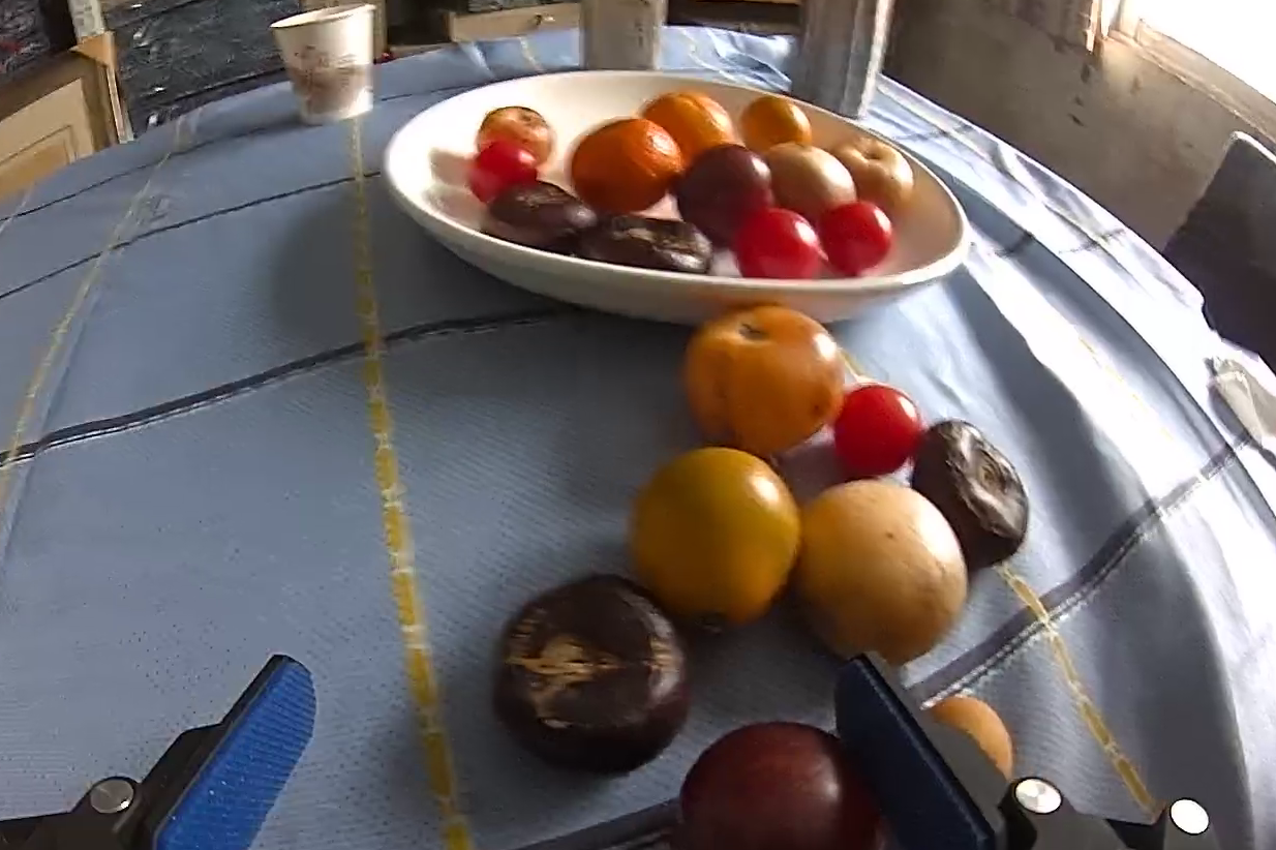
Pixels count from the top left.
the dark brown fruit grip opening - 3.9 cm
true distance the dark brown fruit at (x=594, y=673) to the desk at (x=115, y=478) - 16.8 cm
front-most of the dark red plum, the desk - the dark red plum
